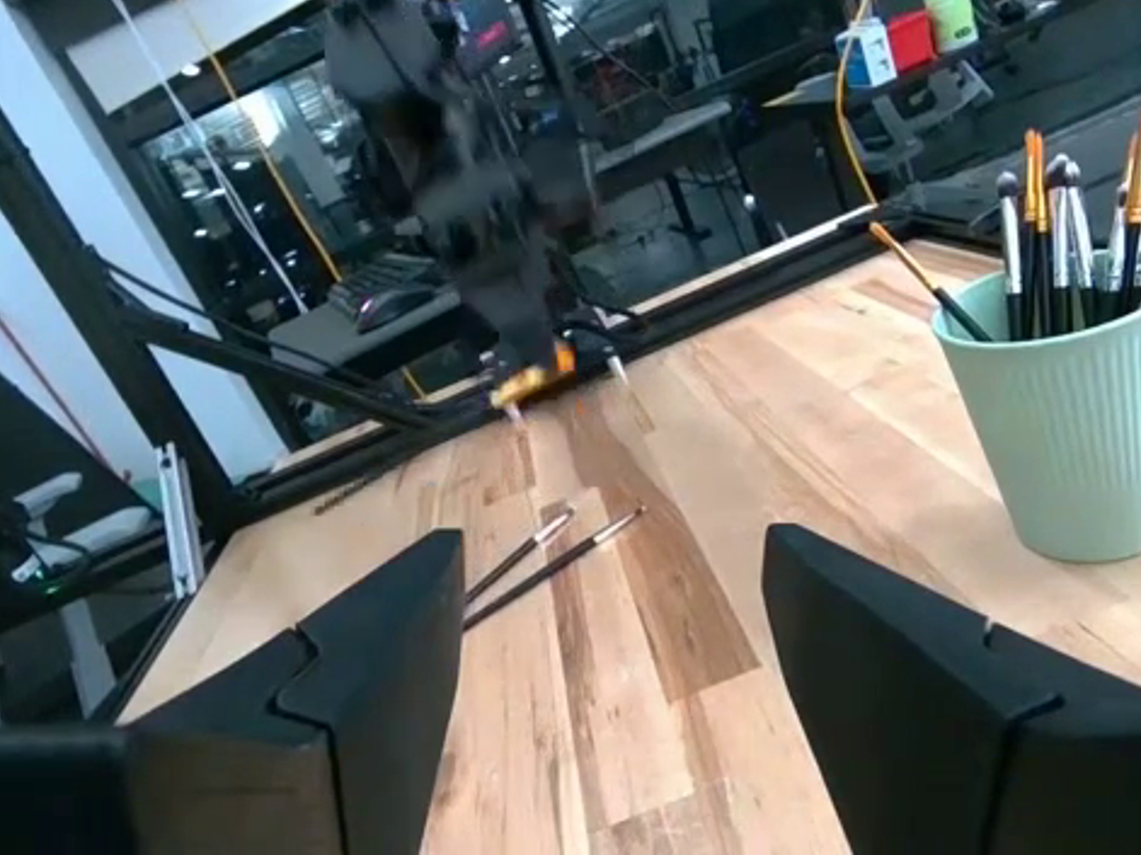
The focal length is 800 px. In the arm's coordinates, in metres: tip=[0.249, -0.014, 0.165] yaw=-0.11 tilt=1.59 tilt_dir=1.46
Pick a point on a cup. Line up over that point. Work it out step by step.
Cup: at (1067, 396)
Spot straight below the gripper: below the picture
Error right in the picture ~ 0.142 m
Error up in the picture ~ 0.170 m
Picture right, in the arm's axes = (cos(yaw), sin(yaw)) = (cos(-0.11), sin(-0.11)) = (0.994, -0.110)
Picture up, in the arm's axes = (-sin(yaw), cos(yaw)) = (0.110, 0.994)
Move = error right * picture right + error up * picture up = 0.142 * (0.994, -0.110) + 0.170 * (0.110, 0.994) = (0.160, 0.153) m
Goal = tip + move = (0.249, -0.014) + (0.160, 0.153) = (0.409, 0.139) m
Distance to move = sqrt(0.160**2 + 0.153**2) = 0.221 m
Lined up to begin with (within 0.02 m)? 0.221 >= 0.02, so no
